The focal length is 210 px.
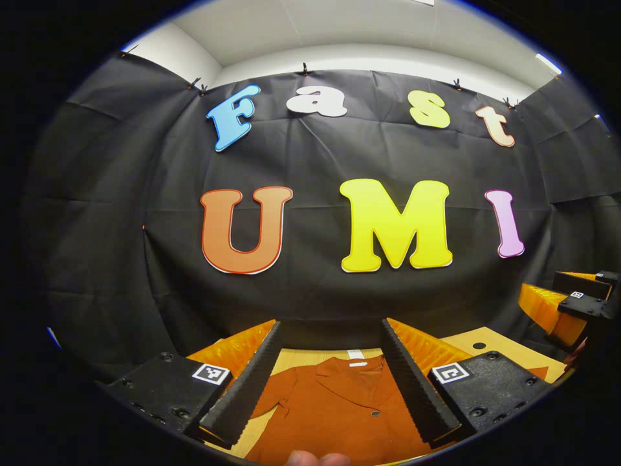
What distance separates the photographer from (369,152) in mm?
600

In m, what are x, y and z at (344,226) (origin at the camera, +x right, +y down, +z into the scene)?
(0.097, -0.020, 0.584)

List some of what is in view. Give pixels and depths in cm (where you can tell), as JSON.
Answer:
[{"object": "small white tag", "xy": [357, 364], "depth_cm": 50.0}, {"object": "light wooden table", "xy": [498, 343]}, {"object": "rust-orange shirt", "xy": [336, 415]}]

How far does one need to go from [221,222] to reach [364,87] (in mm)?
824

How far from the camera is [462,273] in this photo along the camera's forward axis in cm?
51.8

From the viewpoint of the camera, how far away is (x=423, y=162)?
569 mm

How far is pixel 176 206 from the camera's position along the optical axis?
25.30 inches

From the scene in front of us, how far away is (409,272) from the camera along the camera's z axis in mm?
543

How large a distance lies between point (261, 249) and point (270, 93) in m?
0.727

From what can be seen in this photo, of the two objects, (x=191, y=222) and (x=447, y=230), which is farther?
(x=191, y=222)

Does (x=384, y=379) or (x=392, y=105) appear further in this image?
(x=392, y=105)

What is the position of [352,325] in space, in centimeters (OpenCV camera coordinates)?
(12.4, 32.5, 56.7)

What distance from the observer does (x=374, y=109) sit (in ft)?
2.053

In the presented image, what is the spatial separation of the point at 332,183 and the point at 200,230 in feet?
1.533

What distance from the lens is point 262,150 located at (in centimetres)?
65.1

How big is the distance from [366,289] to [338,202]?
11.79 inches

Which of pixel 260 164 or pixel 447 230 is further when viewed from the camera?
pixel 260 164

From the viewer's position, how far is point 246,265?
23.77 inches
